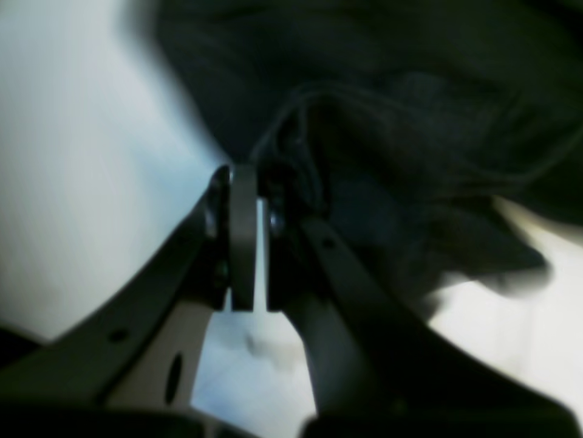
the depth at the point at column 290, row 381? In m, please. Roughly 0.265 meters.
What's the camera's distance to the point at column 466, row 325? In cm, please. The depth is 21.2 centimeters.
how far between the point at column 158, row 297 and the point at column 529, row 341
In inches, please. Roughly 9.0 inches in a straight line.
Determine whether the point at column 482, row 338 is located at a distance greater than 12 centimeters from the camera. Yes.
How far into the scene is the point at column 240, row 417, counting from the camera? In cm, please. Maybe 28.5 centimeters.
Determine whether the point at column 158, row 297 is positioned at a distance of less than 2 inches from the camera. No.
